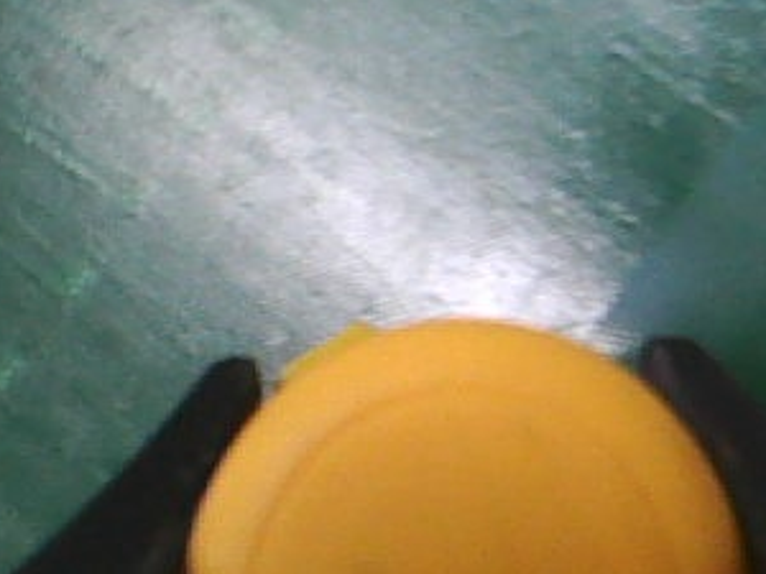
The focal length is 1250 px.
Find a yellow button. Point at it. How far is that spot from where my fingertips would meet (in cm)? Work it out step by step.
Where the fingertips would meet: pixel (473, 450), depth ≈ 11.7 cm
Yellow button: pixel (468, 542), depth ≈ 8.2 cm
Ahead = object depth - fingertip depth = 8.2 - 11.7 = -3.5 cm
Right of the fingertips ≈ -0.1 cm
Down from the fingertips ≈ -0.4 cm
Straight-line distance = √(ahead² + right² + down²) = √((-3.5)² + (-0.1)² + (-0.4)²) = 3.5 cm
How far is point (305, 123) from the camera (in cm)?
17.3
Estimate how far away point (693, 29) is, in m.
0.17
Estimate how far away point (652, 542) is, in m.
0.08
